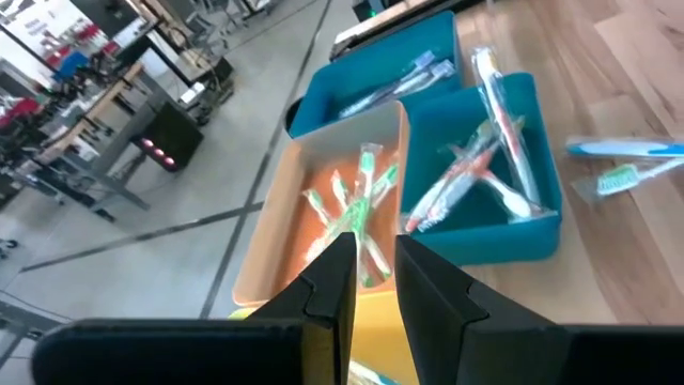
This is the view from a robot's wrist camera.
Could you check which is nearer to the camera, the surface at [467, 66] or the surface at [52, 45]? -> The surface at [467, 66]
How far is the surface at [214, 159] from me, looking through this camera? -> Approximately 314.6 cm
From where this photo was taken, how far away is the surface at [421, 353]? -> Approximately 7.9 cm
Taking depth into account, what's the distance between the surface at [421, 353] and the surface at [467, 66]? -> Approximately 51.8 cm
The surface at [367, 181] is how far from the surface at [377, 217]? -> Approximately 4.9 cm
